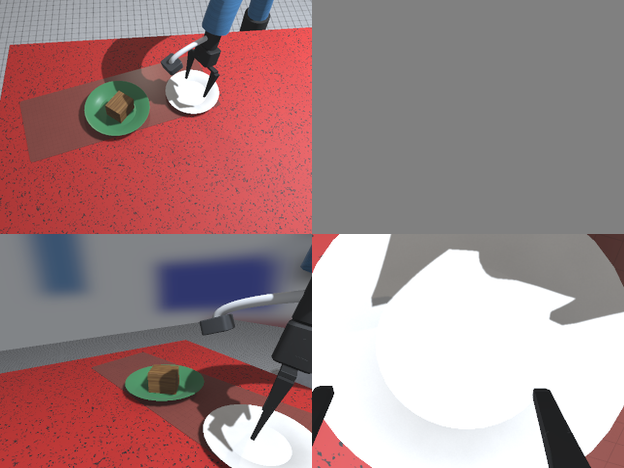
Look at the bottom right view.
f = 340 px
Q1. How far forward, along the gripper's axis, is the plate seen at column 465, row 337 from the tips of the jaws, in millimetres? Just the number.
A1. 39

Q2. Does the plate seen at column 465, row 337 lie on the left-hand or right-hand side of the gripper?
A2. right

